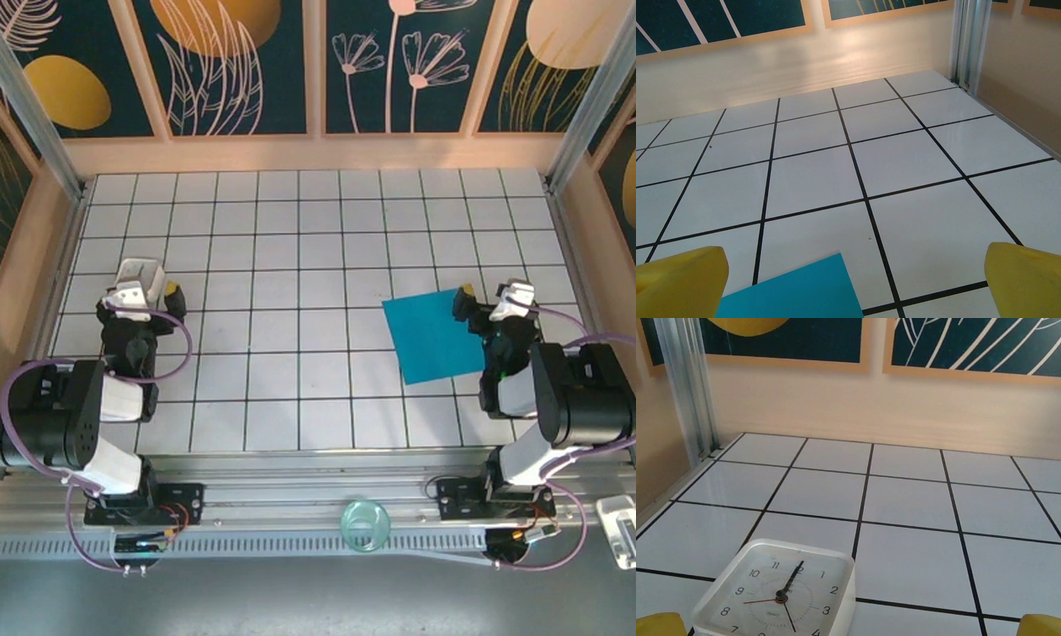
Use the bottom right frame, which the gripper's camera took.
Along where the gripper points, the separation between its tips and the small white clock @ (775, 617) is 7.7 cm.
The side-to-side move that centers the gripper on the small white clock @ (775, 617) is 4.3 cm left.
